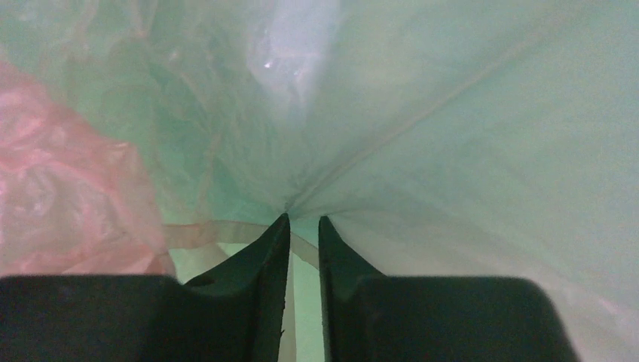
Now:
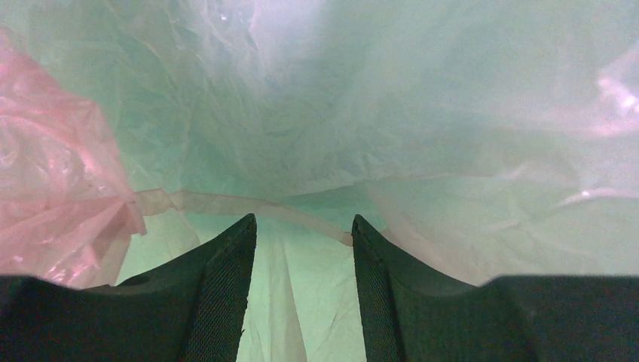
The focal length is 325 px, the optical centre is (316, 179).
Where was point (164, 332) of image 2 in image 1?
on the gripper
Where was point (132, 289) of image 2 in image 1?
on the gripper
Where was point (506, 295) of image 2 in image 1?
on the gripper
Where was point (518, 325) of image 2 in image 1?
on the gripper
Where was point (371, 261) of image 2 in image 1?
on the gripper
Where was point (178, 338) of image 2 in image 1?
on the gripper
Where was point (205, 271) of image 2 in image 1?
on the gripper
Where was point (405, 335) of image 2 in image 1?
on the gripper
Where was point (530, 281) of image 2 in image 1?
on the gripper
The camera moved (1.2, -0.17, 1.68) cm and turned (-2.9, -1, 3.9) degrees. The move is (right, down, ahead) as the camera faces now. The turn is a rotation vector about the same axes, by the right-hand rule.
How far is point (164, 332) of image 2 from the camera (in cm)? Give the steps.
In image 1: it moves with the camera, so can't triangulate
Depth by eye ≈ 5.8 cm
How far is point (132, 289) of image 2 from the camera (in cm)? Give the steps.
In image 1: it moves with the camera, so can't triangulate
Depth by eye ≈ 6.3 cm
